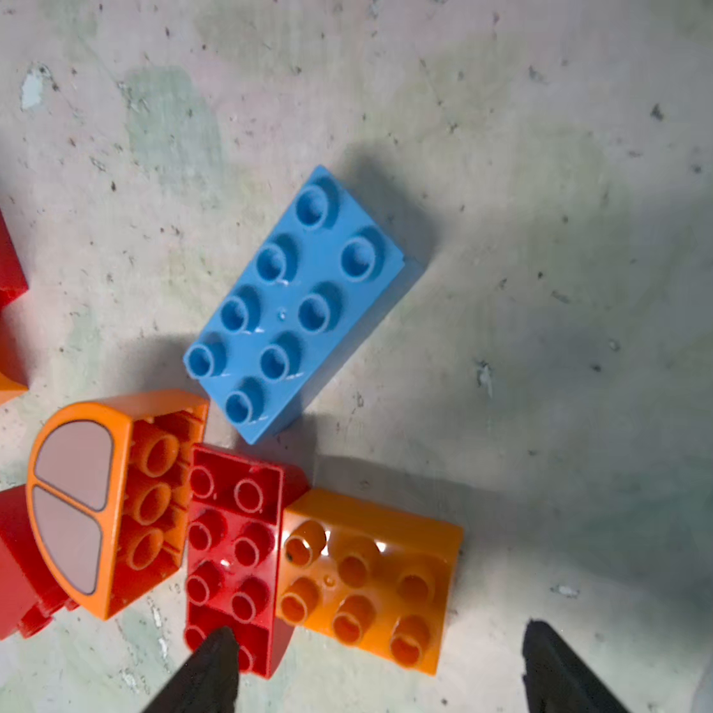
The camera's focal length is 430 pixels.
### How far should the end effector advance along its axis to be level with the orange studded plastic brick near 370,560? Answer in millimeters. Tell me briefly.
21 mm.

